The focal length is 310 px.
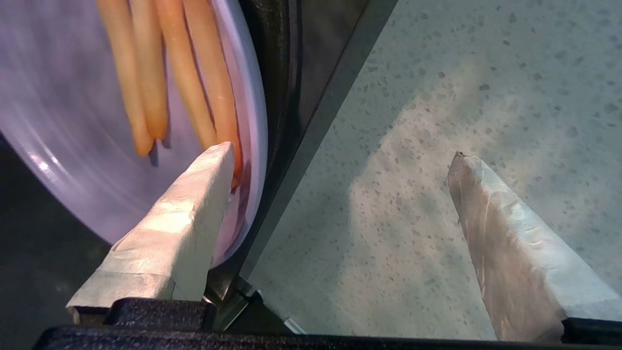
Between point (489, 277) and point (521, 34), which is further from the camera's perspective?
point (521, 34)

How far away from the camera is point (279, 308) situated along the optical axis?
273mm

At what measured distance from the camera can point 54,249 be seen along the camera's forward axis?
0.786 ft

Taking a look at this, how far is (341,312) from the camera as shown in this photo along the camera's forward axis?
0.26m

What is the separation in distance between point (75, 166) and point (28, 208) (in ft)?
0.25

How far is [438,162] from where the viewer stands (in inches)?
6.51

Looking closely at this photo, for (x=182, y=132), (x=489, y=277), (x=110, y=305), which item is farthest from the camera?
(x=182, y=132)

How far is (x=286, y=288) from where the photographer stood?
271mm

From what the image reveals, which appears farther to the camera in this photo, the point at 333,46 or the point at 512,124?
the point at 512,124

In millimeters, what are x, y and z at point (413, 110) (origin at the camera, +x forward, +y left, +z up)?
(160, -52, 34)

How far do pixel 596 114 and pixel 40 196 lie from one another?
0.35 m

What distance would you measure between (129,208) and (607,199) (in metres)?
0.26

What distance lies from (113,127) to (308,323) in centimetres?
21.6

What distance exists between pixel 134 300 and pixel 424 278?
0.599 ft

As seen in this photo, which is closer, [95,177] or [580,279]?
[580,279]

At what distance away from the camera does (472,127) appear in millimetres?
149

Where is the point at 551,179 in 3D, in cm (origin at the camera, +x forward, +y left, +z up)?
(14.2, -10.9, -0.1)

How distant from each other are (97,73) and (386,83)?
0.16m

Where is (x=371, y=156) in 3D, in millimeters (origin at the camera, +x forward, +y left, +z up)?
(185, -35, 12)

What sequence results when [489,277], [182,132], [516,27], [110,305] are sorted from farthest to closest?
[182,132]
[516,27]
[489,277]
[110,305]

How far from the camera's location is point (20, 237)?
23.6 cm

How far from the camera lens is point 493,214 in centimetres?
9.5

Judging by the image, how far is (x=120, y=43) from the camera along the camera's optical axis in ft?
0.47
